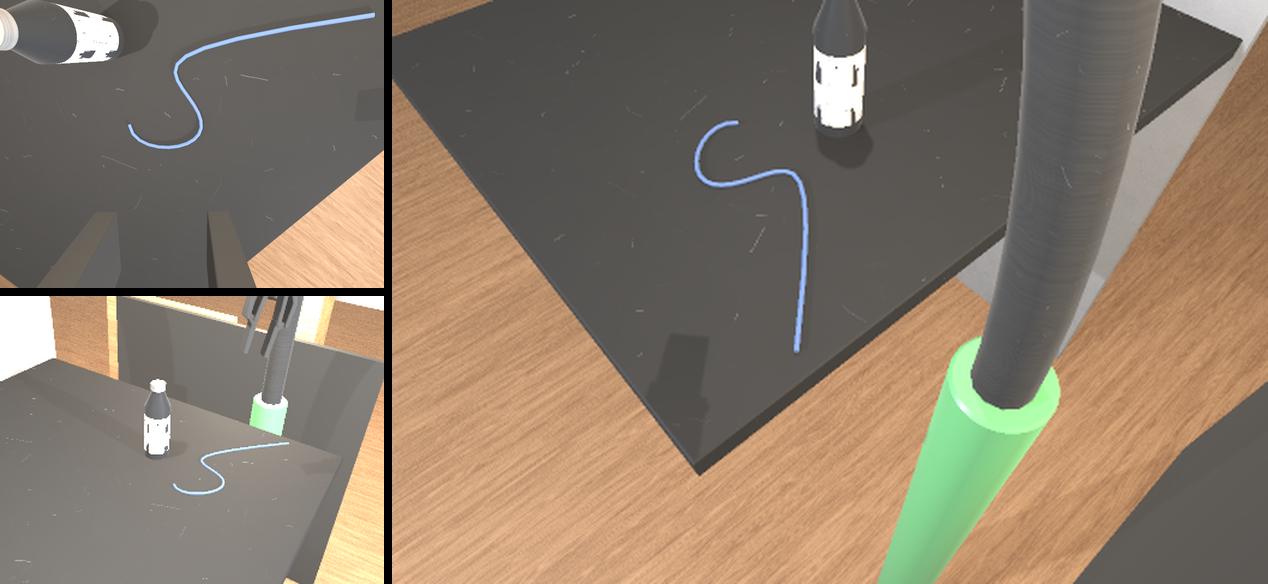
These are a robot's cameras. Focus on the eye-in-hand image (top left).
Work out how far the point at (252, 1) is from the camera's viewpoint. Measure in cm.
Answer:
30.5 cm
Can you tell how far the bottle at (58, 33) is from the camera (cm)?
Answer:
23.2 cm
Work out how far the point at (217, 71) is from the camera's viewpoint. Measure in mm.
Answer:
336 mm
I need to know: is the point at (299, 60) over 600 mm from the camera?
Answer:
Nope
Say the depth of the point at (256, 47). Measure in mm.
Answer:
319 mm
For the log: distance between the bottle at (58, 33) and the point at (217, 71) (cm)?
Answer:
17.9 cm
